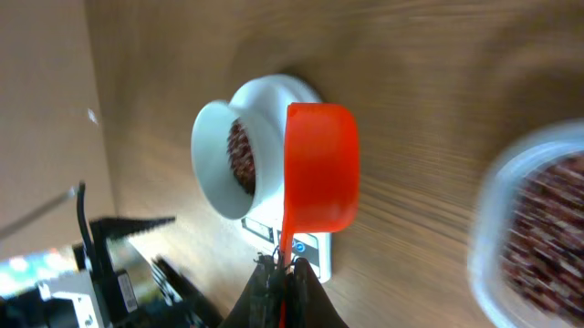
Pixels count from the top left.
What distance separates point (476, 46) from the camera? 201 millimeters
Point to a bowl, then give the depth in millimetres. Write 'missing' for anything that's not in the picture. (214, 159), 352 millimeters
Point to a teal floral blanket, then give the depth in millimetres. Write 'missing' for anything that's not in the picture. missing
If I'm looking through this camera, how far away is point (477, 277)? 156 millimeters
